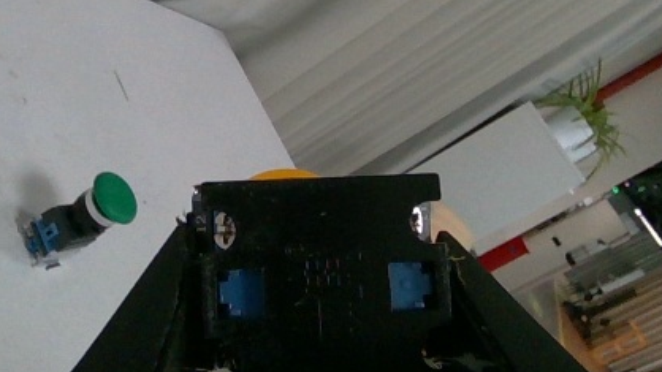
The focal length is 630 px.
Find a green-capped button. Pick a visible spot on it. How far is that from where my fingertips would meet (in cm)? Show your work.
Where the fingertips would meet: pixel (304, 227), depth ≈ 10.2 cm
Green-capped button: pixel (113, 195), depth ≈ 43.0 cm
Forward = object depth - fingertip depth = 43.0 - 10.2 = 32.8 cm
Right of the fingertips ≈ -10.1 cm
Down from the fingertips ≈ 4.7 cm
Distance = √(forward² + right² + down²) = √(32.8² + (-10.1)² + 4.7²) = 34.6 cm
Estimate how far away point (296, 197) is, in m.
0.086
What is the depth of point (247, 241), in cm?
8.5
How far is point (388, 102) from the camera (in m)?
1.429
